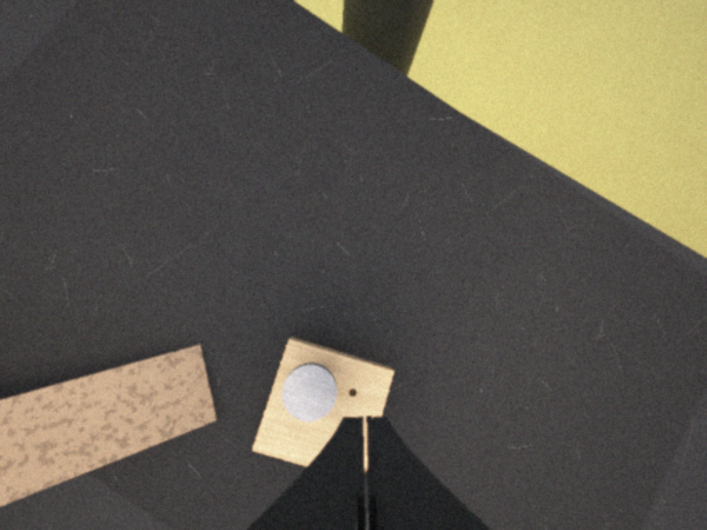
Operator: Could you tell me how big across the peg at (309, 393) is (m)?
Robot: 0.03
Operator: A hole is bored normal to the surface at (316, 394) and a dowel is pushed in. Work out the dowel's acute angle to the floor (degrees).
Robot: 90
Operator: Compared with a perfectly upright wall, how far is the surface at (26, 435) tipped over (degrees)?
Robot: 64
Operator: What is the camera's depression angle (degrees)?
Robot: 82
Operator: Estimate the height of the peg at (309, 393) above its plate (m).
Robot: 0.01
